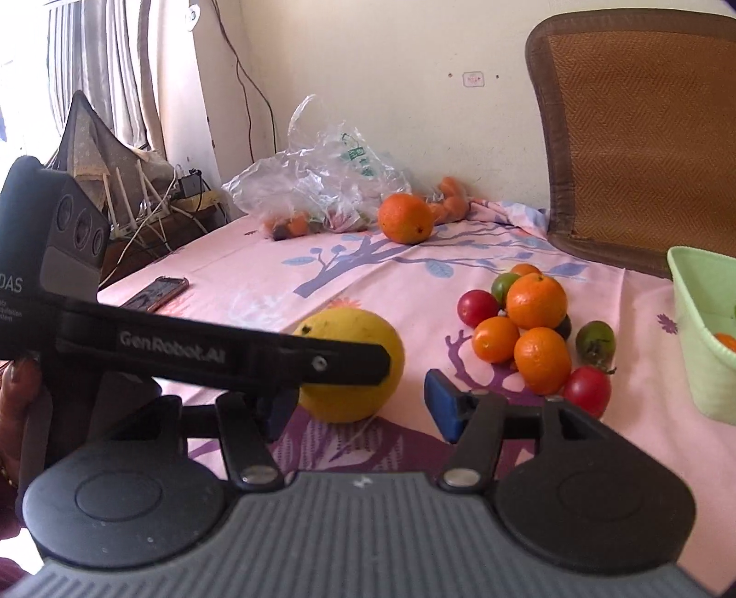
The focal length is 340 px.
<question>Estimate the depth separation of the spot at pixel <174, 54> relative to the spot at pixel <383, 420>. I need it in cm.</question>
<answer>47.9</answer>
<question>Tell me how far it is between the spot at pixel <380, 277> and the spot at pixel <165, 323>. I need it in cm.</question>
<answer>26.1</answer>
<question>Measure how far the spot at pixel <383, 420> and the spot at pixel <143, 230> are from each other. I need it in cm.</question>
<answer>76.6</answer>
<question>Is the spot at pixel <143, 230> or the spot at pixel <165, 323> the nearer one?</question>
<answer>spot at pixel <165, 323></answer>
